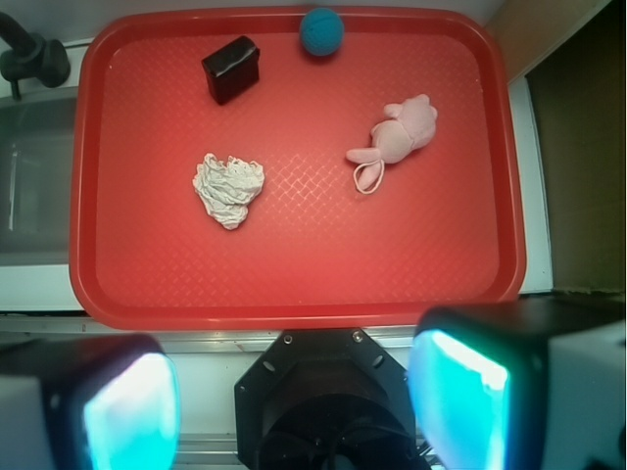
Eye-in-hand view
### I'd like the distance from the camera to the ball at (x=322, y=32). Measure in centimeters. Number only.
27.9

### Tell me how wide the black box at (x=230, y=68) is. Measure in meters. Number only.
0.051

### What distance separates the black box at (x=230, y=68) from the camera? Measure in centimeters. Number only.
26.5

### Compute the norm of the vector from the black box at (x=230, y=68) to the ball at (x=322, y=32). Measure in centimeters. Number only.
8.9

